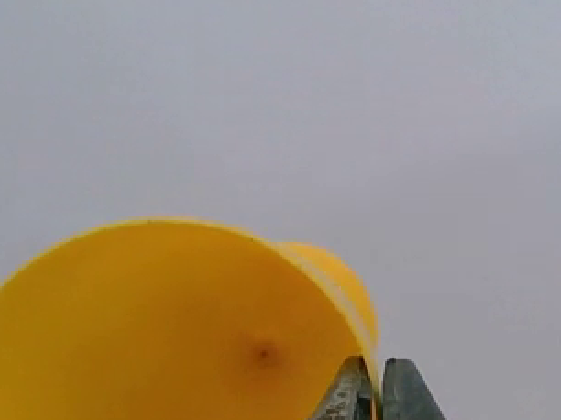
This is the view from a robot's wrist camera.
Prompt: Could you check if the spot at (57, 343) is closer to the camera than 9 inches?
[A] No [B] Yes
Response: [B]

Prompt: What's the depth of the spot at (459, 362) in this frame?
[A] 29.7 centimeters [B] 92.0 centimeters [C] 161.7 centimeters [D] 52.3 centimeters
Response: [D]

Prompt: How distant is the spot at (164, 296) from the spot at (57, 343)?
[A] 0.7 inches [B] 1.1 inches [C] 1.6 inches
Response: [B]

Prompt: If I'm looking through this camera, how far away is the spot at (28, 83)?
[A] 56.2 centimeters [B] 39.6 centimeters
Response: [A]

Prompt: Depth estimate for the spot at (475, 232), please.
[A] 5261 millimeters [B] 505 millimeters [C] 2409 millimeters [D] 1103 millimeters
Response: [B]

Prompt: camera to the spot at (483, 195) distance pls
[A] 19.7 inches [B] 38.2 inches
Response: [A]

